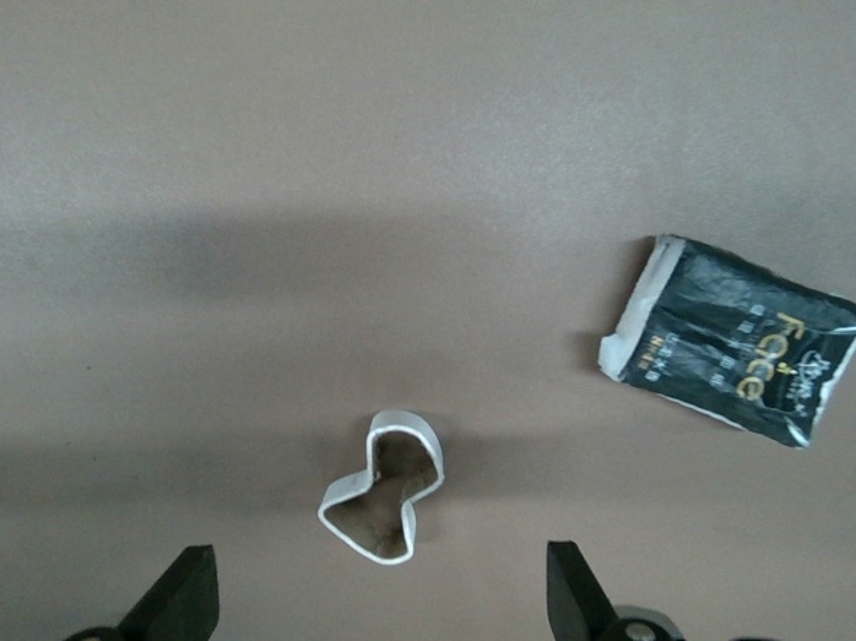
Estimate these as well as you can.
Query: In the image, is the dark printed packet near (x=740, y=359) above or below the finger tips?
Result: above
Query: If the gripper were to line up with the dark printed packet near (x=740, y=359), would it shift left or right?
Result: right
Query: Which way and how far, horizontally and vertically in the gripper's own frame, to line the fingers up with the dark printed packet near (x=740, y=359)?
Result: right 11.6 centimeters, then up 5.4 centimeters
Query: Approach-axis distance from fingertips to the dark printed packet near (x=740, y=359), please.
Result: about 2.3 centimeters
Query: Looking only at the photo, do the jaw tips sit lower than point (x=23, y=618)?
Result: no
